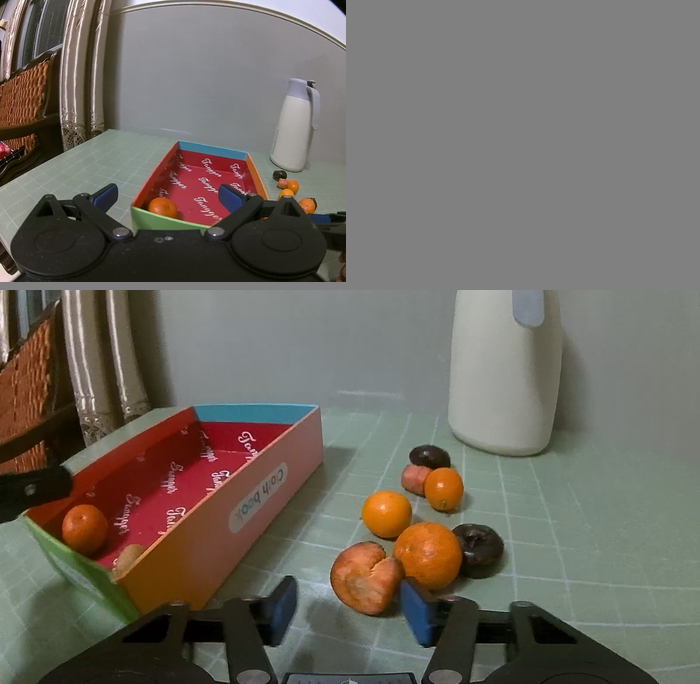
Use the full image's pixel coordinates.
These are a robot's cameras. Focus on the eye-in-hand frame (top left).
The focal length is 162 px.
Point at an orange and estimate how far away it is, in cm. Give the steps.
Position in the image: (162, 207)
Endpoints: (148, 202), (178, 210)
Apparent span = √((178 − 148)² + (210 − 202)²) = 31 px
Actual span ≈ 3.9 cm
Depth = focal length × actual span / apparent span = 162 × 3.9 / 31 = 20.4 cm
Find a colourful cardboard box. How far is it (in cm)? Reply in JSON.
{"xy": [255, 174], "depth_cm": 25.5}
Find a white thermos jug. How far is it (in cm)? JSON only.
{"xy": [293, 128], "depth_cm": 34.0}
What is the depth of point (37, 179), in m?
0.253
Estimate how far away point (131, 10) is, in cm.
48.9
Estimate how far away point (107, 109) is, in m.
0.664
